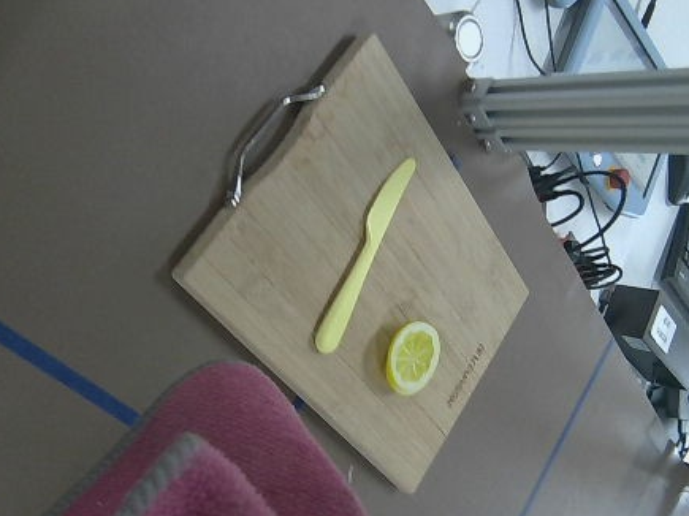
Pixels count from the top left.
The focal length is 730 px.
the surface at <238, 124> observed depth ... 0.479 metres.
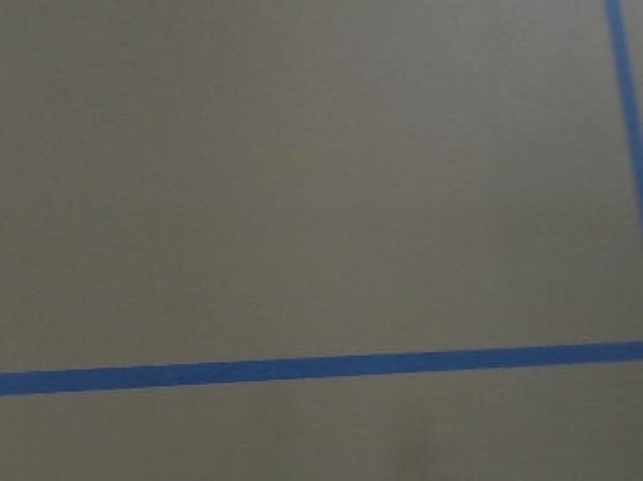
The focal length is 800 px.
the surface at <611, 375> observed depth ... 0.371 metres.
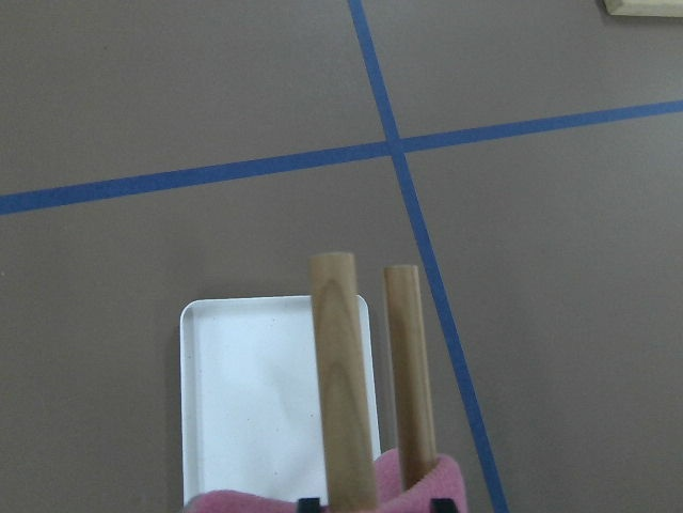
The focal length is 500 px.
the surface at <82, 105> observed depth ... 0.269 metres.
